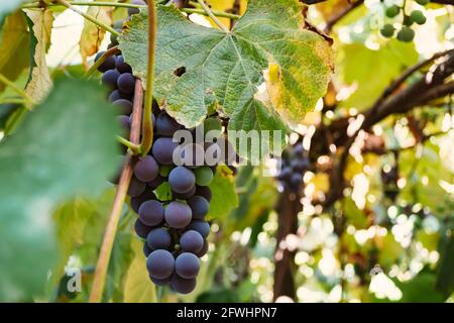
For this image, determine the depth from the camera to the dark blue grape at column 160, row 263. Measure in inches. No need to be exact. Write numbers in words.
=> twenty-three inches
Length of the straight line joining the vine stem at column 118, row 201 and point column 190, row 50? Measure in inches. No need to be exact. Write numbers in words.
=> six inches
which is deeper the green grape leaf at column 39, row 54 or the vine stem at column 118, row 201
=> the green grape leaf
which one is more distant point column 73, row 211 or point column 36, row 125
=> point column 73, row 211
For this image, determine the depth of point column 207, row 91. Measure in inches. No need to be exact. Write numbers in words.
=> twenty-four inches
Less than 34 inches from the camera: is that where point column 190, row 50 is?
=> yes
